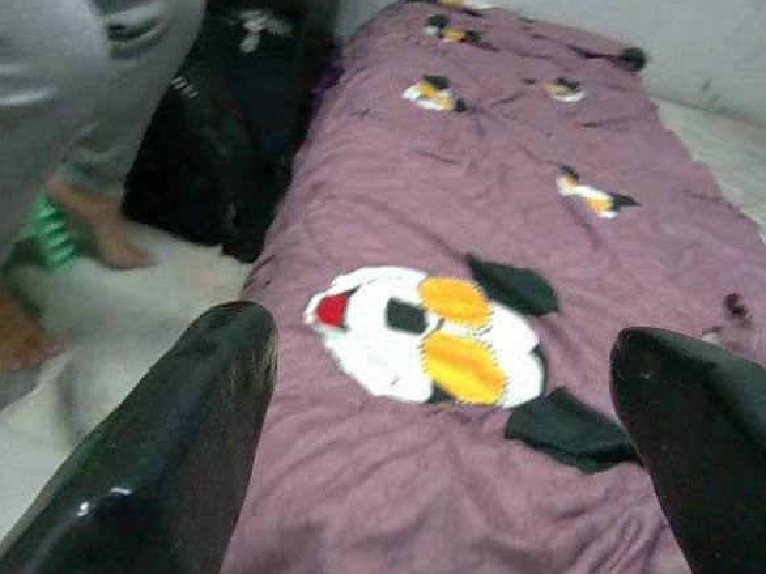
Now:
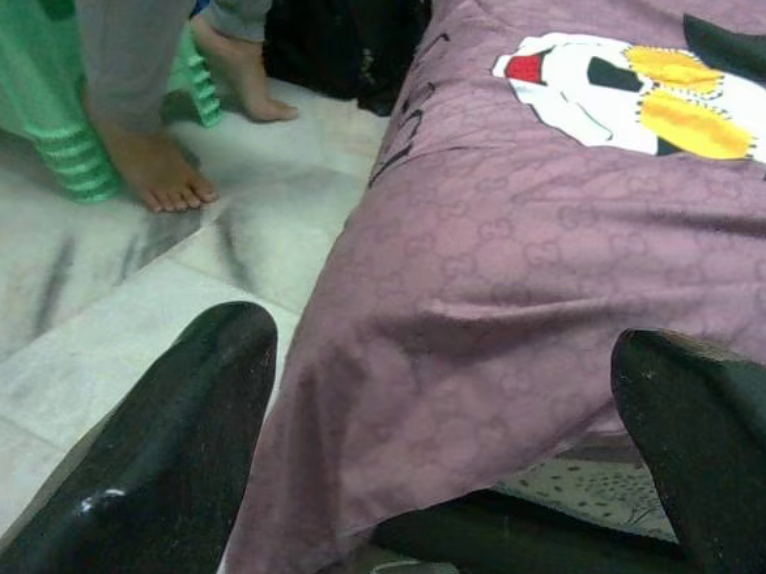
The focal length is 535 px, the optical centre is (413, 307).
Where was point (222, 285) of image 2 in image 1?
[56, 454]
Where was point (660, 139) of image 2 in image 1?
[433, 382]
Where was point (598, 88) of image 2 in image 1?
[390, 331]
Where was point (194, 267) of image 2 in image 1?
[24, 433]
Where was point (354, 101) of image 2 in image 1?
[219, 247]
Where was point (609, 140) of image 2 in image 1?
[393, 385]
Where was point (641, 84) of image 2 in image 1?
[426, 325]
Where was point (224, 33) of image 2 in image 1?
[80, 189]
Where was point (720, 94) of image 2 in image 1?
[490, 329]
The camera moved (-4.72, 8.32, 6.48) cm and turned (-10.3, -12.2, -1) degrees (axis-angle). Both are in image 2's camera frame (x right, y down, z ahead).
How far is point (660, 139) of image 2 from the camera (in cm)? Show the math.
In image 1: (433, 382)
Lens distortion: small
Without the rotation = (433, 382) rotated by (10.3, 12.2, 1) degrees = (549, 287)
Disparity in y = 287 - 139 = 148 px
Pixels from centre = 287 - 307 = -20 px
Depth = (focal length × move down - pixels from centre × move ahead) / disparity = (535 × 8.32 - (-20) × 6.48) / 148 = (4451.2 - (-129.6)) / 148 = 4580.8 / 148 = 31.0 cm
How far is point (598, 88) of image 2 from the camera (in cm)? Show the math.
In image 1: (390, 331)
Lens distortion: small
Without the rotation = (390, 331) rotated by (10.3, 12.2, 1) degrees = (506, 234)
Disparity in y = 234 - 88 = 146 px
Pixels from centre = 234 - 307 = -73 px
Depth = (focal length × move down - pixels from centre × move ahead) / disparity = (535 × 8.32 - (-73) × 6.48) / 146 = (4451.2 - (-473.04)) / 146 = 4924.24 / 146 = 33.7 cm
